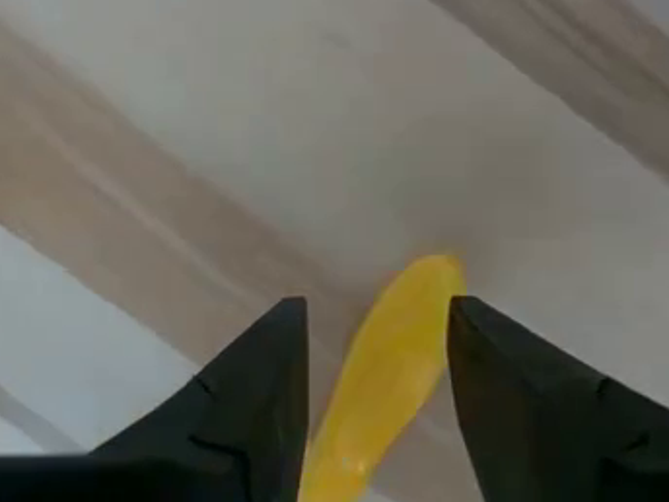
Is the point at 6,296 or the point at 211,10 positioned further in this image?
the point at 6,296

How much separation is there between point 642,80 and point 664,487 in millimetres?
88

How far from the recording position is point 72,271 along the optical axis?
0.139 m

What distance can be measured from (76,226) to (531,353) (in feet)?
0.324

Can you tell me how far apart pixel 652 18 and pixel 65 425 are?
0.506 ft

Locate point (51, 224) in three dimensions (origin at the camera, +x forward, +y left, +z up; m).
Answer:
(0.135, 0.062, 0.006)

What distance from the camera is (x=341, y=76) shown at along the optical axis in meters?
0.120

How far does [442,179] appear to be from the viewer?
12.5 centimetres

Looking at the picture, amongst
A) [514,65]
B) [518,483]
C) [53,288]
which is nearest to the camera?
[518,483]

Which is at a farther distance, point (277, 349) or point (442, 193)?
point (442, 193)

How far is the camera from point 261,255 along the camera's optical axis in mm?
134

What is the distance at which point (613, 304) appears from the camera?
13.1 cm

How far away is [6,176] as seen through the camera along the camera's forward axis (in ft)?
0.436

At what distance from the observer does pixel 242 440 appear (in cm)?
6.1

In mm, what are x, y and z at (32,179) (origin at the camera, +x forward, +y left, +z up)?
(132, 65, 15)

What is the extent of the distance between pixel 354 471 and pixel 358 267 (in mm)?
45

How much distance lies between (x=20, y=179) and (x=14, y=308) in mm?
31

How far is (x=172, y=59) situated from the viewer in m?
0.122

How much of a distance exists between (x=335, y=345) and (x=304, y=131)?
0.155 ft

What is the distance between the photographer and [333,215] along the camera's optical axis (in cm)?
12.9

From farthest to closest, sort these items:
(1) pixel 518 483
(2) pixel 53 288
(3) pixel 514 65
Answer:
(2) pixel 53 288, (3) pixel 514 65, (1) pixel 518 483

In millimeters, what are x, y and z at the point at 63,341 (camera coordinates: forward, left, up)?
(145, 63, -21)

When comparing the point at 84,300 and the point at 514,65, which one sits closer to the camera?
the point at 514,65
